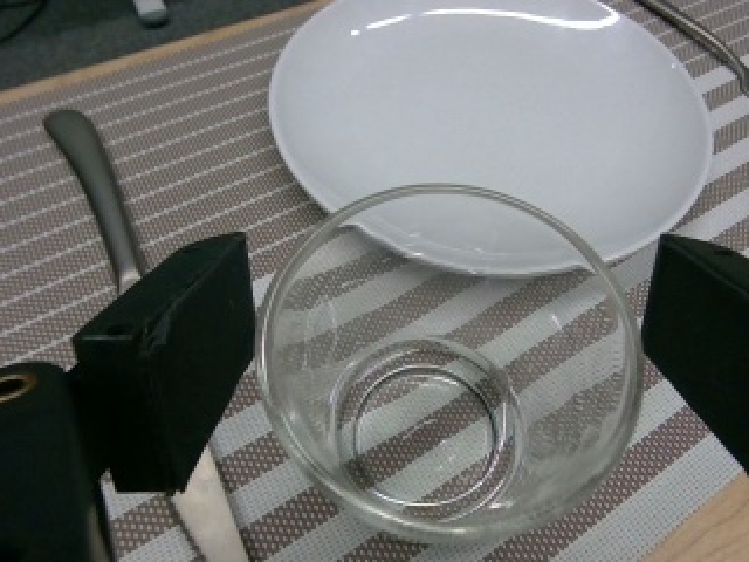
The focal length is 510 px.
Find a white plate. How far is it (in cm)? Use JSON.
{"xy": [523, 99], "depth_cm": 25.4}
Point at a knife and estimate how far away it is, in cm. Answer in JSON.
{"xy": [200, 502], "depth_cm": 15.5}
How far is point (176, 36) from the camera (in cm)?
135.4
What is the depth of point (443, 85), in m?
0.26
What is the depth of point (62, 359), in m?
0.18
